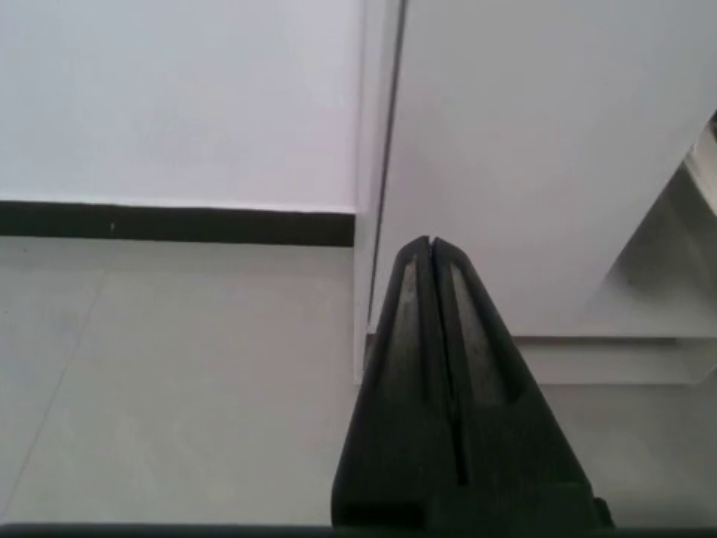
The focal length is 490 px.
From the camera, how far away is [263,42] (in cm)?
60.2

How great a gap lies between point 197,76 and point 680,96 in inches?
21.58

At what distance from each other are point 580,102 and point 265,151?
470 millimetres

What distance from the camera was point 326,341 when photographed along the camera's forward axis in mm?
725

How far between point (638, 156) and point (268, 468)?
0.543m

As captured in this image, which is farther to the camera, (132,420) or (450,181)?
(132,420)

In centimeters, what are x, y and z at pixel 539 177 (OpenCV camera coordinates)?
(15.8, -8.0, 41.0)

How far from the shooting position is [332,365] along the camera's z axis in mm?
704

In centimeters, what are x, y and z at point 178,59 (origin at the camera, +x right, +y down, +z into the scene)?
(-22.7, -26.4, 61.8)

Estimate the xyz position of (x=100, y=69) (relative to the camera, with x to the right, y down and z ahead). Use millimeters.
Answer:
(-327, -253, 628)

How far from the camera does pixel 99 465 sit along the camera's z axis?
606mm

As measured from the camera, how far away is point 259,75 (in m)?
0.632

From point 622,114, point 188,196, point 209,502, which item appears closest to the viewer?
point 622,114

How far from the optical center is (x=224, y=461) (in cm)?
61.5

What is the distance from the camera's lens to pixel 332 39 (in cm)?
59.8

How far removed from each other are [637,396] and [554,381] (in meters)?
0.136

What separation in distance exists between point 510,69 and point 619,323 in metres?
0.423

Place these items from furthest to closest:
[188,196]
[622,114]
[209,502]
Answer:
1. [188,196]
2. [209,502]
3. [622,114]

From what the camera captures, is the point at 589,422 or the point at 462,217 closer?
the point at 462,217

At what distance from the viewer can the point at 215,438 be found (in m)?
0.633

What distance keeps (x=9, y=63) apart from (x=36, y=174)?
167 millimetres

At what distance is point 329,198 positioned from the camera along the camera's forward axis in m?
0.772
